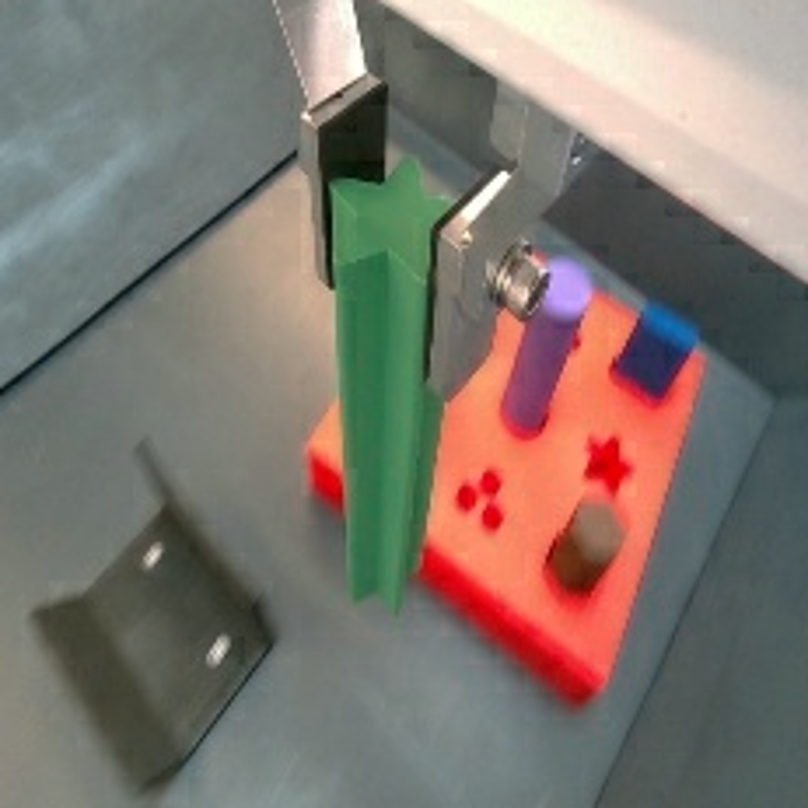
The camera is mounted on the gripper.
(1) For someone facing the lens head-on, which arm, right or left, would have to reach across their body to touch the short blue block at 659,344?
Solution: Right
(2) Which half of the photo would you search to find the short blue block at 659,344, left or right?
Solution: Right
